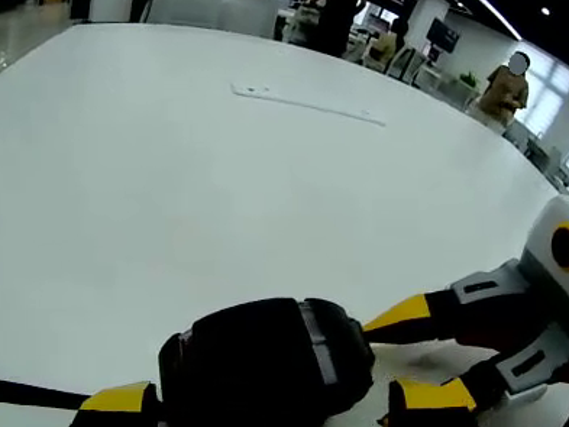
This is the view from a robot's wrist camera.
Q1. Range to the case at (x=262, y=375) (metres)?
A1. Its depth is about 0.074 metres.

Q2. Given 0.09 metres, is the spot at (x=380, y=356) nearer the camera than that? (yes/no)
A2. No.

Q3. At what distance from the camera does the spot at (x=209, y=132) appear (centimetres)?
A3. Depth: 32.9 centimetres.

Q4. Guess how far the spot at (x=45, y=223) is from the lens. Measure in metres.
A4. 0.176 metres, roughly.

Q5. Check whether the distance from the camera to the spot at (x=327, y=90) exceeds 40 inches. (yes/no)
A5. No.

